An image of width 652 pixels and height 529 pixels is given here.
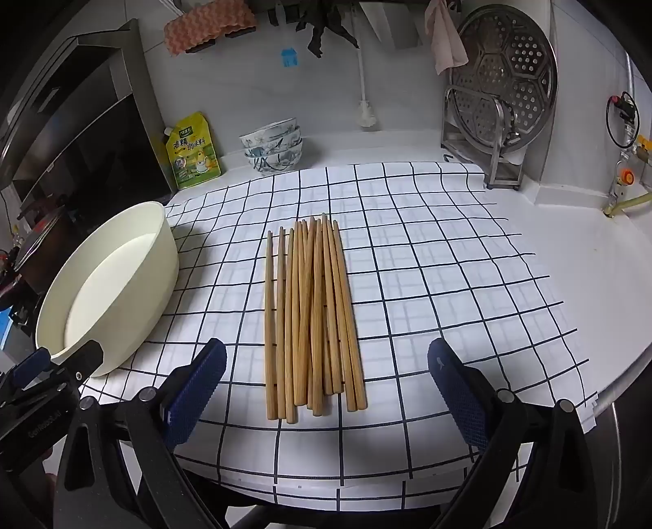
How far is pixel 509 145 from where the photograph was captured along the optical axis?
11.11 inches

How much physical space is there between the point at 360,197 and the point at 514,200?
0.278 m

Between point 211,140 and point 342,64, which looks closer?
point 342,64

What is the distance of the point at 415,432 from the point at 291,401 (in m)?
0.098

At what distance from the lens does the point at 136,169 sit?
435 mm

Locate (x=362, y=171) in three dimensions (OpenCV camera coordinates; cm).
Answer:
(5.7, -17.2, 37.9)

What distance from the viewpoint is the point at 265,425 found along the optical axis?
166 mm

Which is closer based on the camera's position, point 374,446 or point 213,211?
point 374,446

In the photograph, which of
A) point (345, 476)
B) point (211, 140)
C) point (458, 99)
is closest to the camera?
point (345, 476)

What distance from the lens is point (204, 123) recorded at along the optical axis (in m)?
0.450

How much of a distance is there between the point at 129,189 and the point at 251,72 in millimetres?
418

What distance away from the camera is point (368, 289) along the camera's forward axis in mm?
247

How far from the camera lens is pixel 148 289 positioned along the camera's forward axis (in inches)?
8.45

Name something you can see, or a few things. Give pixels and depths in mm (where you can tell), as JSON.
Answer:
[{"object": "yellow seasoning pouch", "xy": [192, 153], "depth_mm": 482}, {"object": "rack", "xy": [501, 125], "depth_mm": 272}, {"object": "basin", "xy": [110, 285]}, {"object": "checked cloth", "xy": [428, 265], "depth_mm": 259}]

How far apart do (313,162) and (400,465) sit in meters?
0.523

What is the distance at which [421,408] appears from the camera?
0.530 ft

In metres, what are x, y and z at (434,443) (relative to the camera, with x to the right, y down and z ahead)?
(0.077, 0.120, 0.140)

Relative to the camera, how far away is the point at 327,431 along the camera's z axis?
0.160 metres
